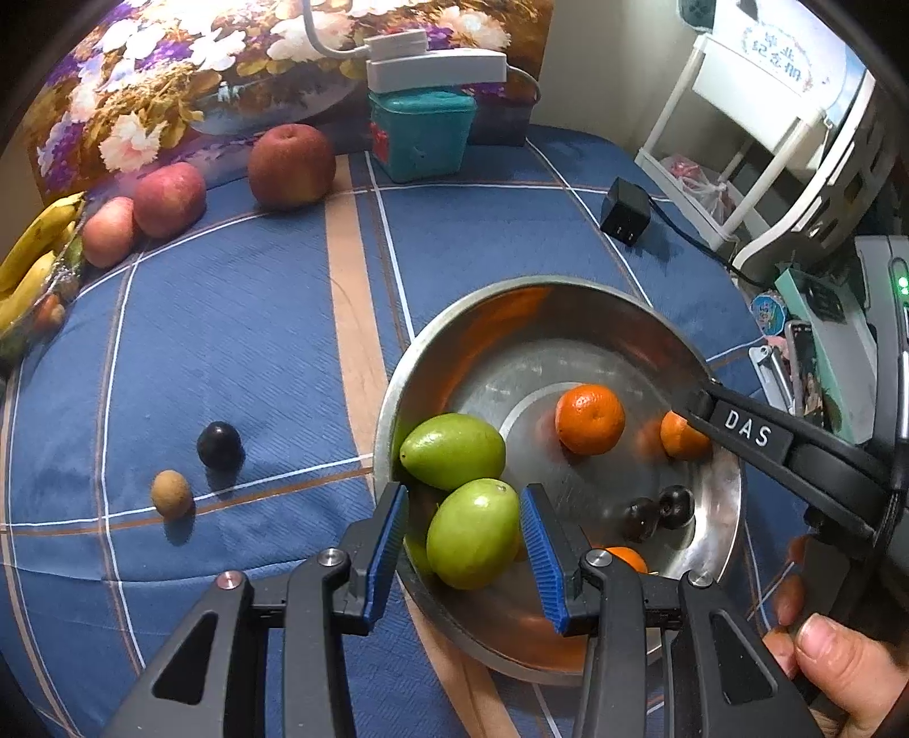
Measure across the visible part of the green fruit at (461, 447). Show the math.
Physical span ~ 4.7 cm
Edge pixels: (402, 465), (501, 436)
Apparent span = sqrt((501 - 402)**2 + (465 - 436)**2) = 103 px
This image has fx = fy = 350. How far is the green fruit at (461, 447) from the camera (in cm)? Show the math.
Distance from the camera = focal length * physical span / apparent span = 350 * 4.7 / 103 = 16.0 cm
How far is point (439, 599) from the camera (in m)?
0.130
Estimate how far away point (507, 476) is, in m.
0.186
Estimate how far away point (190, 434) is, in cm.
16.2
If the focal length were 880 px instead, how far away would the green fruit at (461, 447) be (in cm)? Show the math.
Distance from the camera = focal length * physical span / apparent span = 880 * 4.7 / 103 = 40.2 cm
